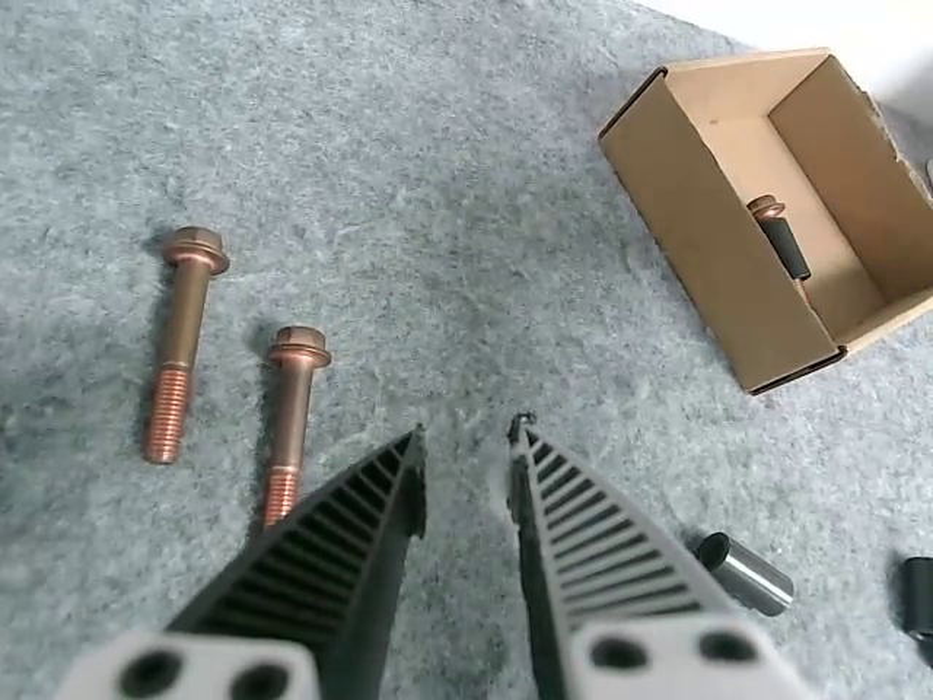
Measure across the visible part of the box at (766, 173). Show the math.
Actual size ≈ 15.2 cm
Edges: (700, 61), (867, 345)
Size in the image = √((867 − 700)² + (345 − 61)²) = 329 px
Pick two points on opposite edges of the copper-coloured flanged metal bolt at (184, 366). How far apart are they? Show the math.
Actual size ≈ 7.3 cm
Edges: (176, 457), (198, 228)
Size in the image = √((198 − 176)² + (457 − 228)²) = 230 px
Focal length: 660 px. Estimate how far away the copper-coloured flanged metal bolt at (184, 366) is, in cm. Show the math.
Distance from the camera = focal length × actual size ÷ size in the image = 660 × 7.3 ÷ 230 = 20.9 cm
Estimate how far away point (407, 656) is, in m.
0.204
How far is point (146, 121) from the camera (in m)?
0.237
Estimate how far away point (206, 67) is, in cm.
25.7
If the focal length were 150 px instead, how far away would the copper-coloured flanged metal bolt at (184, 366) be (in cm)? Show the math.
Distance from the camera = focal length × actual size ÷ size in the image = 150 × 7.3 ÷ 230 = 4.8 cm
